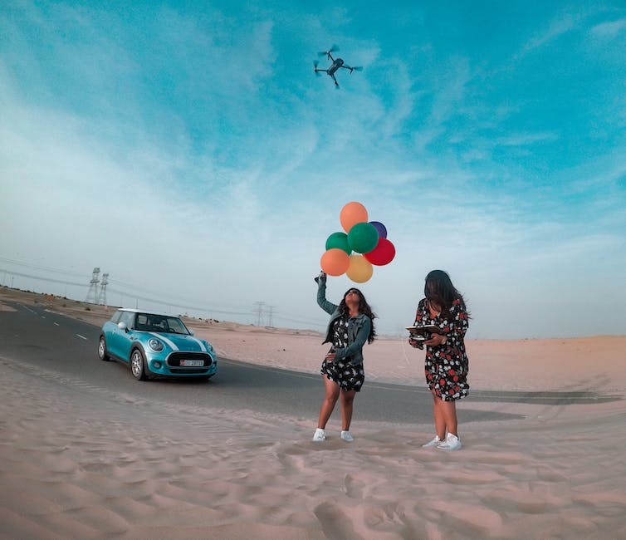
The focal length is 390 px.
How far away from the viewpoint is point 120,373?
10008 millimetres

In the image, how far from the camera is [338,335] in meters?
4.68

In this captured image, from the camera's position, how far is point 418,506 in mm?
2449

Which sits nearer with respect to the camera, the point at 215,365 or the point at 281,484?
the point at 281,484

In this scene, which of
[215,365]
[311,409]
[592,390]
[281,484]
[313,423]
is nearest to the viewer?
[281,484]

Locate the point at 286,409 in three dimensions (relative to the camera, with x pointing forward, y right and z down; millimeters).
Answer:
(7367, -505, 2602)

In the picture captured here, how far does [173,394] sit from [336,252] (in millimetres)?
4833

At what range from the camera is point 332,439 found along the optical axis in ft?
15.6

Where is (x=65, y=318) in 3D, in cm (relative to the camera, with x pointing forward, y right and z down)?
(3325, -2093, 410)

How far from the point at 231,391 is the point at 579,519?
24.8 feet

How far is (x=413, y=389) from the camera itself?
37.9 ft

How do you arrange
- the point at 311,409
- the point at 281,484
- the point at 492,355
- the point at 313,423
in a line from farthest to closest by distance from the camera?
the point at 492,355
the point at 311,409
the point at 313,423
the point at 281,484

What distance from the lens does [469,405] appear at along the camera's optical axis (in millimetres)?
9172

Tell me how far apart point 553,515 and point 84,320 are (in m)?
40.5

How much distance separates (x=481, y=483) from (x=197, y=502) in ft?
6.53

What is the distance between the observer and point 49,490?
245 cm

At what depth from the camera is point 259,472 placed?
314 centimetres

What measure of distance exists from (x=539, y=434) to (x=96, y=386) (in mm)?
7851

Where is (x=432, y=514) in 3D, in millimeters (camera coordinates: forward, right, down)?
(2338, 712, 1452)

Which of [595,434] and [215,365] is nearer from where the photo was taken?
[595,434]

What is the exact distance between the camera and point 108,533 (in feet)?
6.63

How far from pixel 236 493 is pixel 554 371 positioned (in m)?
20.3

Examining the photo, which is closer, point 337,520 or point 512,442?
point 337,520
